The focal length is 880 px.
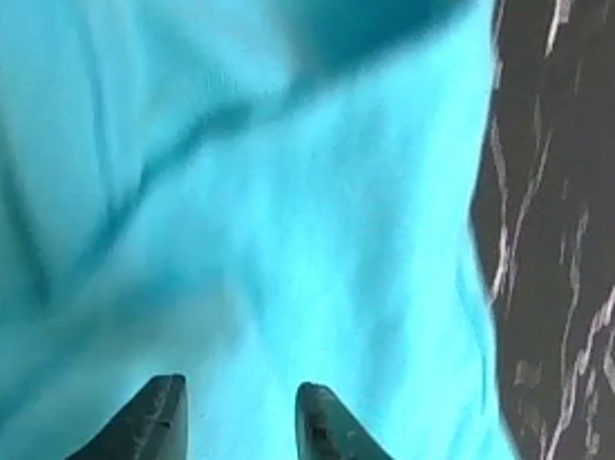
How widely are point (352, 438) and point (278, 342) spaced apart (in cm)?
5.7

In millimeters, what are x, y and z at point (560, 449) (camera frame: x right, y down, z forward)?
(79, 70, 275)

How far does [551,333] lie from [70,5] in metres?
0.177

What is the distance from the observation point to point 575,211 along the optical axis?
250 millimetres

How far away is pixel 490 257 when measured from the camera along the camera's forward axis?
22.6 centimetres

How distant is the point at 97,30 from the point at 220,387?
2.60 inches

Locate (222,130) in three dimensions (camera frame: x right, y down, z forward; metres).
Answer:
(-0.015, -0.017, 0.151)

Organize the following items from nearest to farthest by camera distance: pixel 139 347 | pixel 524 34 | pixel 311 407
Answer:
pixel 311 407, pixel 139 347, pixel 524 34

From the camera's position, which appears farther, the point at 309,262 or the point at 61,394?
the point at 309,262

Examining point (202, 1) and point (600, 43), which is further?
point (600, 43)

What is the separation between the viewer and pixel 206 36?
0.146m

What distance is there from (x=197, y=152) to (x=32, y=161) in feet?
0.098

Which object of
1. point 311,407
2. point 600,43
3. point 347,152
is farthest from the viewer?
point 600,43

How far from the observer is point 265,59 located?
0.156 m

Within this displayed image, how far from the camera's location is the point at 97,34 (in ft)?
0.430

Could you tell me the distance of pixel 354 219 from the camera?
17.2 cm

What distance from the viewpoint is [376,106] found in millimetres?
165

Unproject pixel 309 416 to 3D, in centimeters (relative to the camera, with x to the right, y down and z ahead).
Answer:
(0.0, 2.6, 11.9)

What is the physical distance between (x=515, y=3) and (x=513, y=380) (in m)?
0.102

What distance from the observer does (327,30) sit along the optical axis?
165 mm

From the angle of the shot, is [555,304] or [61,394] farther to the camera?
[555,304]

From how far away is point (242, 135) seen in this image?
15.2 cm

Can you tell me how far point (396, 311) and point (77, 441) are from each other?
0.247ft
